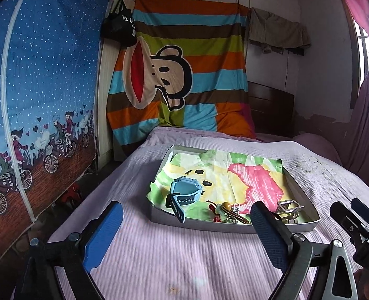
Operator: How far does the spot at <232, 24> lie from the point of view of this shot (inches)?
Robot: 51 in
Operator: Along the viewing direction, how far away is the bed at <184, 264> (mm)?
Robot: 172 mm
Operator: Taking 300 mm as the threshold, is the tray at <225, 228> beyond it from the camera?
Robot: no
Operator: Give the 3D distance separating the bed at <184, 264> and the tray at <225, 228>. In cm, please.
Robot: 9 cm
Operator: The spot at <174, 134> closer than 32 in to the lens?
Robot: no
